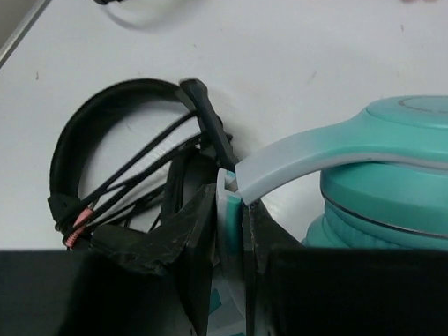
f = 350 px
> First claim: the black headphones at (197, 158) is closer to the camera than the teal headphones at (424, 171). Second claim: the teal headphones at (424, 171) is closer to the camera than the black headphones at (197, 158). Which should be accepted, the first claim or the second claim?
The second claim.
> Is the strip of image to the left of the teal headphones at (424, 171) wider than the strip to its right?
Yes.
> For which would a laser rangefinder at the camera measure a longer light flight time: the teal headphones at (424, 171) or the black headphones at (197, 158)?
The black headphones.
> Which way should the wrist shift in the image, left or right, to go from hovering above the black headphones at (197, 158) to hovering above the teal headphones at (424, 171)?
Right.
